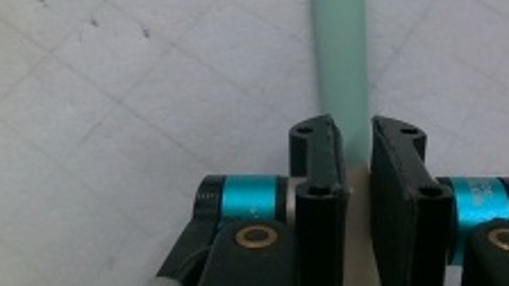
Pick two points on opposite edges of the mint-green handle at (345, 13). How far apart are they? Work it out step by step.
Physical span ≈ 1.4 cm
Opposite edges: (312, 15), (364, 13)
Span in pixels = √((364 − 312)² + (15 − 13)²) = 52 px
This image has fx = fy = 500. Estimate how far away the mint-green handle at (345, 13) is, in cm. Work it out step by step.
Depth = focal length × physical span ÷ span in pixels = 500 × 1.4 ÷ 52 = 13.5 cm
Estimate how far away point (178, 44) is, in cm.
12.6
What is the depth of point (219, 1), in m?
0.13
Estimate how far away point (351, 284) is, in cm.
9.1
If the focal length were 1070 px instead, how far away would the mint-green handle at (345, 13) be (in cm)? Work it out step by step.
Depth = focal length × physical span ÷ span in pixels = 1070 × 1.4 ÷ 52 = 28.8 cm
